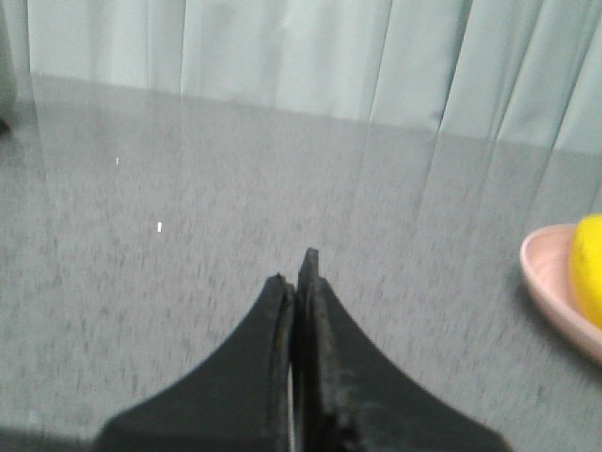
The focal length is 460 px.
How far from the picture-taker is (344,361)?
7.8 centimetres

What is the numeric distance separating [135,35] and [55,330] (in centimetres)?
62.7

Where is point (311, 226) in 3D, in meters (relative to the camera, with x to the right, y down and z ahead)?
(0.008, 0.018, 0.381)

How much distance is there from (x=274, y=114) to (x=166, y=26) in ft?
0.72

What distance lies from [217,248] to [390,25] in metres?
0.53

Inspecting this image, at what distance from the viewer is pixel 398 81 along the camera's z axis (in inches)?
29.40

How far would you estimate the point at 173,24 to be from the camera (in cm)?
73.6

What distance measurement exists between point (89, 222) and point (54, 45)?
0.56 meters

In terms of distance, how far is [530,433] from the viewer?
0.694 ft

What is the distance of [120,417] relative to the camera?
0.189ft

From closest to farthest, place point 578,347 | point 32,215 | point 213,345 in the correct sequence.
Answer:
point 213,345 → point 578,347 → point 32,215

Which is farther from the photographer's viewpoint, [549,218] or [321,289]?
[549,218]

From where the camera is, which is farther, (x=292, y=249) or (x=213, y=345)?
(x=292, y=249)

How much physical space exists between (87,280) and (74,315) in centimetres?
3.4

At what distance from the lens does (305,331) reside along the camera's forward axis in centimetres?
10.6

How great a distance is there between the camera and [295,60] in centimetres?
75.1

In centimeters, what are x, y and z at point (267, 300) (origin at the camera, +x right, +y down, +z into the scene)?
(-0.8, 2.2, 10.6)

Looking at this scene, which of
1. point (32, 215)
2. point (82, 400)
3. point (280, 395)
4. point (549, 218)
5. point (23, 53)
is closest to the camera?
point (280, 395)

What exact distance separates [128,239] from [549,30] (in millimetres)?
691

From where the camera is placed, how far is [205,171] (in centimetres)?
46.9

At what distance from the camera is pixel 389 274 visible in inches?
12.86

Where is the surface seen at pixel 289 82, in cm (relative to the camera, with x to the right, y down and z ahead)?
(-2.1, -20.3, 76.6)

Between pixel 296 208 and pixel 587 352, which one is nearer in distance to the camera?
pixel 587 352
